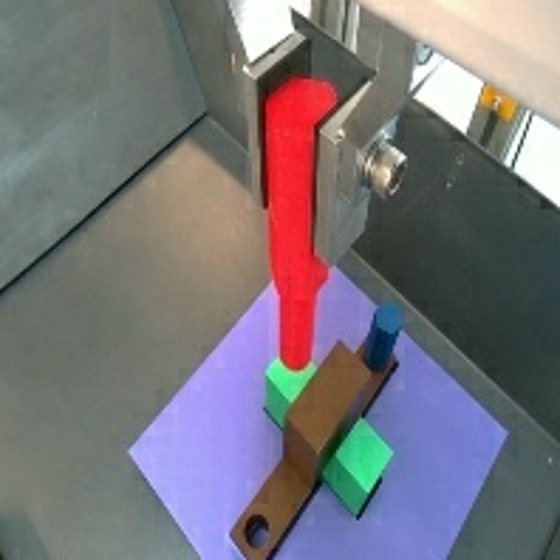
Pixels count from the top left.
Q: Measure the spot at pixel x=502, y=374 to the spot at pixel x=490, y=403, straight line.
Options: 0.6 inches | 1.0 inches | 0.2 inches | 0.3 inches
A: 1.0 inches
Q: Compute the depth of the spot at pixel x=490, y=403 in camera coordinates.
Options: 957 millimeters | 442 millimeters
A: 442 millimeters
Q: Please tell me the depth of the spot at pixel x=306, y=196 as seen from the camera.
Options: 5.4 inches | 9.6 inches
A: 5.4 inches
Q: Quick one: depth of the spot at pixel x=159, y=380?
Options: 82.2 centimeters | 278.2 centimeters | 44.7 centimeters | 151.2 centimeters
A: 44.7 centimeters
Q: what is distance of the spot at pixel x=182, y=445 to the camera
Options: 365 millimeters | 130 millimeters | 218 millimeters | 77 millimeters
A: 365 millimeters
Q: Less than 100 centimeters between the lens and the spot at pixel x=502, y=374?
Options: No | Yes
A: Yes
